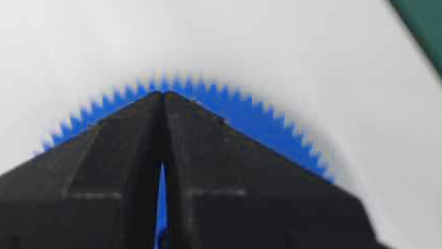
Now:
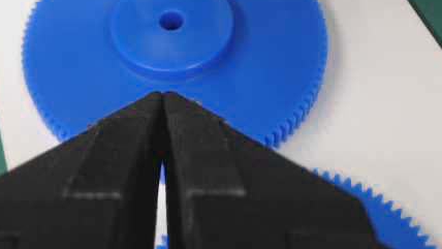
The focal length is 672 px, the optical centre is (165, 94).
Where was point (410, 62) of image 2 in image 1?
[328, 13]
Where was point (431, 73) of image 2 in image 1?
[351, 25]
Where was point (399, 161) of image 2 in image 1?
[322, 135]
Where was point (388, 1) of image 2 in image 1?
out of view
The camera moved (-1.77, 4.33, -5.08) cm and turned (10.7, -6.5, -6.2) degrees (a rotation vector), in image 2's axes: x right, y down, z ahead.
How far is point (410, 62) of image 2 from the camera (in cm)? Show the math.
Match in image 1: (328, 13)
Lens distortion: small
Corrected for the turn = (328, 13) rotated by (-10.7, 6.5, 6.2) degrees = (412, 161)
Parallax in y = 161 − 62 = 99 px
Pixels from centre = 161 − 94 = 67 px
Depth = (focal length × move down − pixels from centre × move ahead) / parallax = (672 × 4.33 − 67 × (-5.08)) / 99 = (2909.76 − (-340.36)) / 99 = 3250.12 / 99 = 32.8 cm
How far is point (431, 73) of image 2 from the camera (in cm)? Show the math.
Match in image 1: (351, 25)
Lens distortion: small
Corrected for the turn = (351, 25) rotated by (-10.7, 6.5, 6.2) degrees = (436, 176)
Parallax in y = 176 − 73 = 103 px
Pixels from centre = 176 − 94 = 82 px
Depth = (focal length × move down − pixels from centre × move ahead) / parallax = (672 × 4.33 − 82 × (-5.08)) / 103 = (2909.76 − (-416.56)) / 103 = 3326.32 / 103 = 32.3 cm
